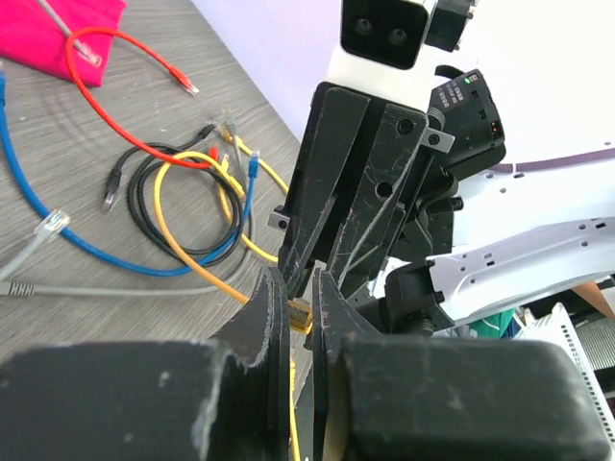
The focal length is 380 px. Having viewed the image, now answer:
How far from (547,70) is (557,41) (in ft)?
0.12

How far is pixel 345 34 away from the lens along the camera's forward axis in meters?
0.18

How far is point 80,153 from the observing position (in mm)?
343

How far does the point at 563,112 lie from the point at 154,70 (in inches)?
22.61

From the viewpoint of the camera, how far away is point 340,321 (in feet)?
0.30

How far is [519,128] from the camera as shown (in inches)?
22.47

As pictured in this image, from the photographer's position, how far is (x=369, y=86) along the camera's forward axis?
0.19 metres

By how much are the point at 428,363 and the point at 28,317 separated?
11.93 inches

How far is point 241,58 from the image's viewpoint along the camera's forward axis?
68.6 centimetres

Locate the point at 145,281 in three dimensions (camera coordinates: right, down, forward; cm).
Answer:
(-14.5, 4.4, 33.3)

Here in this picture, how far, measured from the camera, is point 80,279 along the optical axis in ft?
0.96

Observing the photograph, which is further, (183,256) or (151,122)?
(151,122)

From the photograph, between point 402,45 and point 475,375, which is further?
point 402,45

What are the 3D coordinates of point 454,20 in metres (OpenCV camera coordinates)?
(0.065, -0.094, 0.166)

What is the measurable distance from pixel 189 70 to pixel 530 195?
1.532 feet

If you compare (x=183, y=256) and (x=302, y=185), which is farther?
(x=183, y=256)

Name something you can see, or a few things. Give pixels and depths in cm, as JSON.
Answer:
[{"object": "plug", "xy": [301, 315], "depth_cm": 16.4}]

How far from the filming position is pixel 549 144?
568mm
